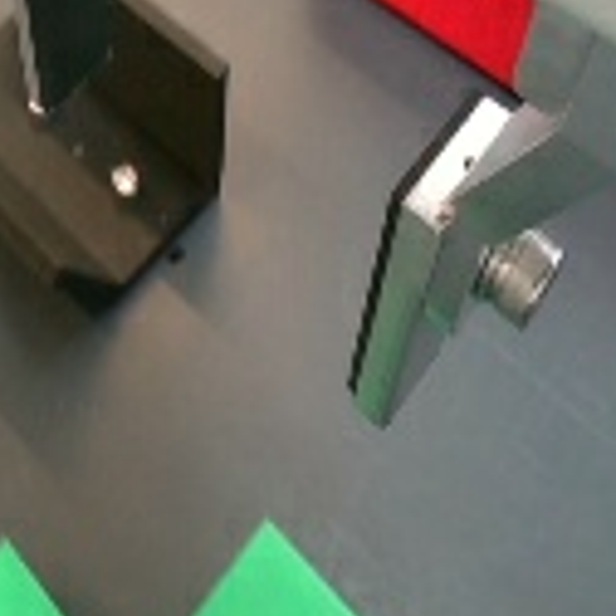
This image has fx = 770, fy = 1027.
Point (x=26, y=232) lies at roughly 242 millimeters from the camera.
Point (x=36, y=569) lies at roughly 228 millimeters from the camera.
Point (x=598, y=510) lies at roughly 270 millimeters from the camera.
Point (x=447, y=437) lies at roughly 274 millimeters from the camera.
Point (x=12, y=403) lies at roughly 254 millimeters from the camera.
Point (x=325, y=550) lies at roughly 248 millimeters from the camera.
